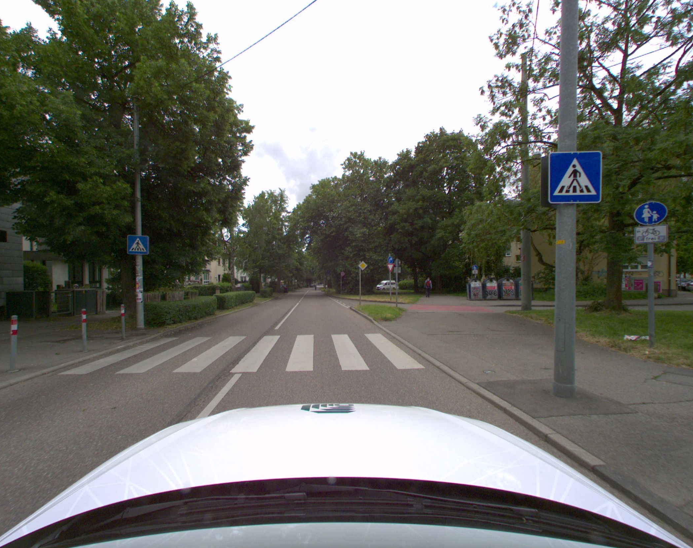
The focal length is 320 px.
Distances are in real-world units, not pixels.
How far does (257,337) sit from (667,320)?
11.5 metres

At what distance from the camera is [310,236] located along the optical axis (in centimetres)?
4290

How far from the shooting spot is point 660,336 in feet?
24.4

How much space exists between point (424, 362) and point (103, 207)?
8.90m

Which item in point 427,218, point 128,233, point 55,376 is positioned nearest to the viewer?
point 55,376

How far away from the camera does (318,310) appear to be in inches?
727

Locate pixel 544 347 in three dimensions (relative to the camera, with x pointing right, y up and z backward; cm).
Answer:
(426, -158, -731)

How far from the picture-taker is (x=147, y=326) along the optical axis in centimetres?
1042

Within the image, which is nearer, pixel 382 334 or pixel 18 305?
pixel 382 334

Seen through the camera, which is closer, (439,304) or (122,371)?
(122,371)

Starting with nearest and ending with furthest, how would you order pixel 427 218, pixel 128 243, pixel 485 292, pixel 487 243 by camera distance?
1. pixel 128 243
2. pixel 487 243
3. pixel 485 292
4. pixel 427 218

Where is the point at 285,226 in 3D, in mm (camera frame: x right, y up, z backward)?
(-9452, 7130, -48686)

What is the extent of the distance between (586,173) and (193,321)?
12.6 meters

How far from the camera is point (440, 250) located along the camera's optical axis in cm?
4094

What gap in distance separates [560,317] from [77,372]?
13.3 meters

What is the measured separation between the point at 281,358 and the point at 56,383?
3761mm

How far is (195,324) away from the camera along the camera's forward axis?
40.3 ft

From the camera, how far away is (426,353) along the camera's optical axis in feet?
22.7

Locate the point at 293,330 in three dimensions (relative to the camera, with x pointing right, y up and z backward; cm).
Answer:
(-177, -184, -1043)

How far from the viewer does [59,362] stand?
19.1 feet

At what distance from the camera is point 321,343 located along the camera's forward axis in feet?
27.1

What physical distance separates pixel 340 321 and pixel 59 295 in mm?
13080

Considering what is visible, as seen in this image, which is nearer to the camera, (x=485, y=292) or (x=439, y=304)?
(x=439, y=304)
